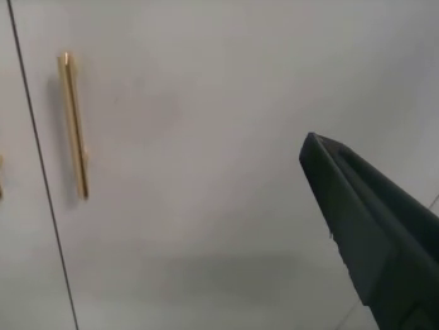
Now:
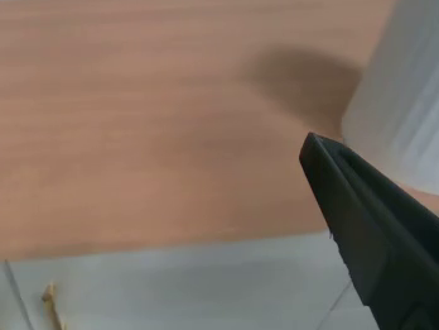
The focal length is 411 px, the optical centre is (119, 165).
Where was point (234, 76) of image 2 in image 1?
out of view
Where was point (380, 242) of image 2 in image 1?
on the gripper
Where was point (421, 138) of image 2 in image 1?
out of view
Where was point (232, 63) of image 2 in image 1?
out of view
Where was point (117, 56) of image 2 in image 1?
out of view
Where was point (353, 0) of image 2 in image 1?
out of view
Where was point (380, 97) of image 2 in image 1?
out of view
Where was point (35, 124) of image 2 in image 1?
out of view
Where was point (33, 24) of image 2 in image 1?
out of view
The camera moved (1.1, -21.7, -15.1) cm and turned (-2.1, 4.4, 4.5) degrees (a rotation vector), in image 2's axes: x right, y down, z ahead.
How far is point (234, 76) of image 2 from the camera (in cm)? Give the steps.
Same point in image 1: out of view, so can't triangulate
Estimated depth ≈ 59.3 cm
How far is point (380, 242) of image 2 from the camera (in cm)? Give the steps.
Same point in image 1: it moves with the camera, so can't triangulate
Estimated depth ≈ 8.9 cm
